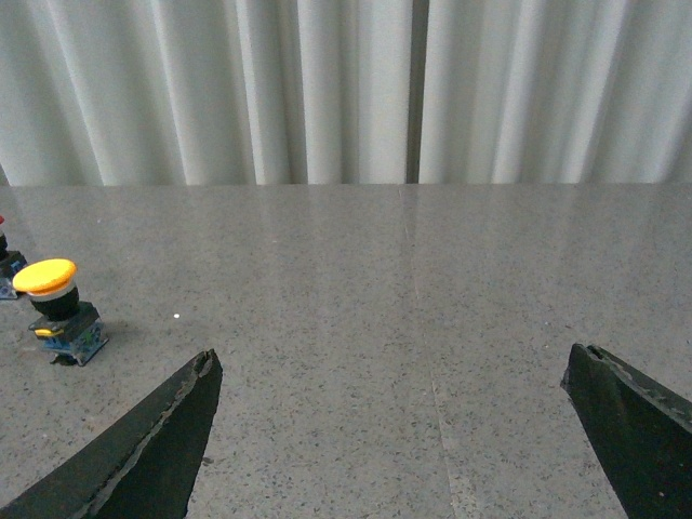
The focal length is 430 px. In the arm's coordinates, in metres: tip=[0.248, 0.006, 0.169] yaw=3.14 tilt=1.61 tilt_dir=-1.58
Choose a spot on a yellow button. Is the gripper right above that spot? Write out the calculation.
Yellow button: at (47, 276)
Where the gripper would land: below the image
Error right in the image: about -0.219 m
Error up in the image: about 0.181 m
Image right, in the arm's axes = (cos(yaw), sin(yaw)) = (cos(3.14), sin(3.14)) = (-1.000, 0.002)
Image up, in the arm's axes = (-sin(yaw), cos(yaw)) = (-0.002, -1.000)
Move = error right * image right + error up * image up = -0.219 * (-1.000, 0.002) + 0.181 * (-0.002, -1.000) = (0.219, -0.181) m
Target = tip + move = (0.248, 0.006) + (0.219, -0.181) = (0.467, -0.175) m
Length of the move = sqrt(0.219^2 + (-0.181)^2) = 0.284 m
Lined up (within 0.02 m)? 0.284 >= 0.02, so no
